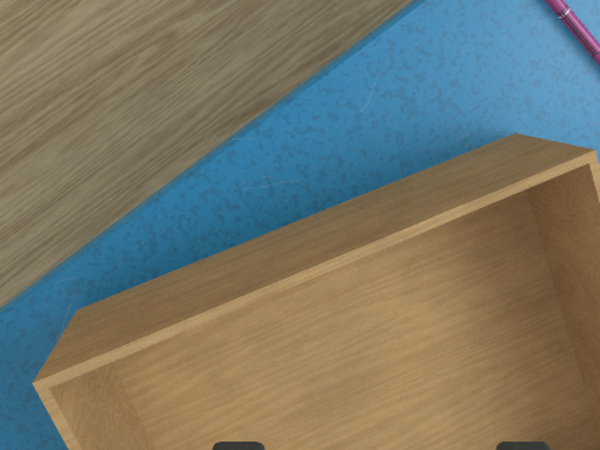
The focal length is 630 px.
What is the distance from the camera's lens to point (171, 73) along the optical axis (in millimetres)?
943

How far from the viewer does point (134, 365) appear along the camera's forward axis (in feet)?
1.175

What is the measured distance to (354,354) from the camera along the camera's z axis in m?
0.373

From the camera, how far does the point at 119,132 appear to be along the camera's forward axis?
3.132ft

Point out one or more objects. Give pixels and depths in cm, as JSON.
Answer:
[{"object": "bin", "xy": [385, 359], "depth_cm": 37.6}, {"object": "pen", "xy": [569, 18], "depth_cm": 33.7}]

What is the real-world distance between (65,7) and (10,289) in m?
0.422

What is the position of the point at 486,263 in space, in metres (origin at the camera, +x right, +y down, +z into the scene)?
(0.110, 0.023, 0.369)

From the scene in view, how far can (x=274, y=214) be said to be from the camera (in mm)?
351

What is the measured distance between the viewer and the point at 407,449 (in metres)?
0.392

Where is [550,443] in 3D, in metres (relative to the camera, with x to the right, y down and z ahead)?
(0.162, 0.141, 0.404)

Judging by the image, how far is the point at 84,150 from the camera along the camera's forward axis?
0.955 metres

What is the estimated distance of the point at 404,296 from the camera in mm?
368
